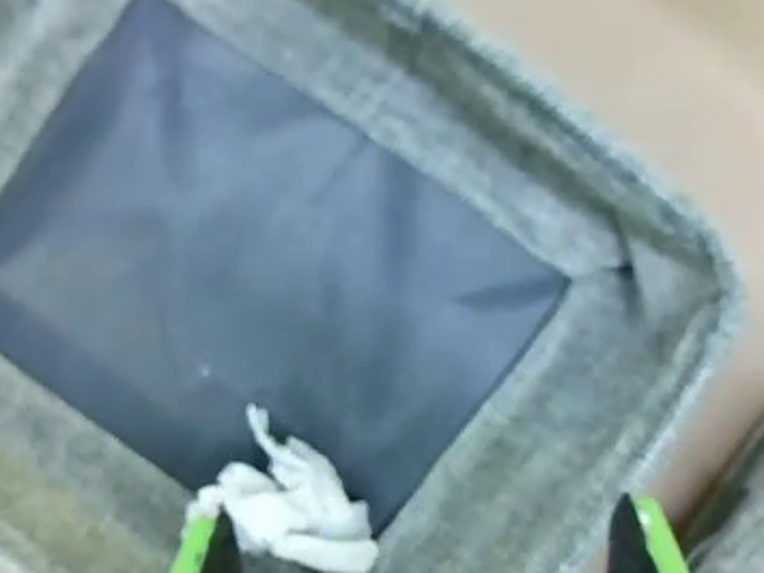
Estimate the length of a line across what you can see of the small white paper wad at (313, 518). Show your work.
Actual size ≈ 6.8 cm
Endpoints: (227, 467), (378, 557)
Size in pixels = sqrt((378 - 227)^2 + (557 - 467)^2) = 176 px
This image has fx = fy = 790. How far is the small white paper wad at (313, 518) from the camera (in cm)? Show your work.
Distance = focal length * actual size / size in pixels = 790 * 6.8 / 176 = 30.5 cm
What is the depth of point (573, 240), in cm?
29.2
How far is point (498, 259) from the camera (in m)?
0.299
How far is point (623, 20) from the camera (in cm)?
29.8
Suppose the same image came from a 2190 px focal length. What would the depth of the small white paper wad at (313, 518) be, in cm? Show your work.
Distance = focal length * actual size / size in pixels = 2190 * 6.8 / 176 = 84.6 cm
